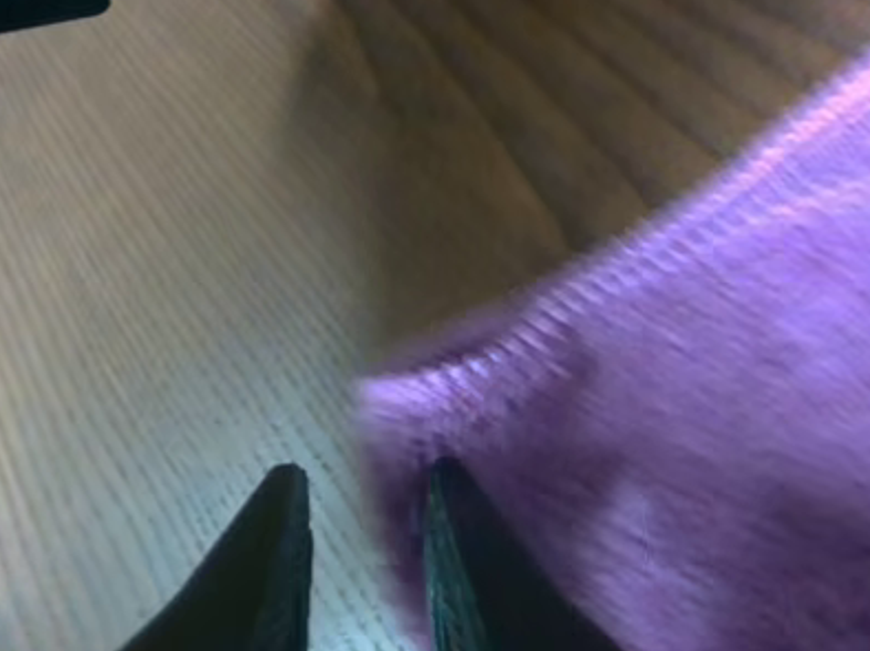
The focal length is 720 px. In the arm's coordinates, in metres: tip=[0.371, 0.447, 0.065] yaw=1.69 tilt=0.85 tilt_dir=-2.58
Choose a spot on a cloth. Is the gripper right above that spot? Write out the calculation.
Cloth: pixel (749, 418)
Going straight down, the gripper lands at: (497, 507)
Gap right in the image: about 0.050 m
Gap up in the image: about 0.016 m
Image right, in the arm's axes = (cos(yaw), sin(yaw)) = (cos(1.69), sin(1.69)) = (-0.119, 0.993)
Image up, in the arm's axes = (-sin(yaw), cos(yaw)) = (-0.993, -0.119)
Move = gap right * image right + gap up * image up = 0.050 * (-0.119, 0.993) + 0.016 * (-0.993, -0.119) = (-0.022, 0.048) m
Target = tip + move = (0.371, 0.447) + (-0.022, 0.048) = (0.349, 0.495) m
Length of the move = sqrt((-0.022)^2 + 0.048^2) = 0.053 m
Lined up (within 0.02 m)? 0.053 >= 0.02, so no
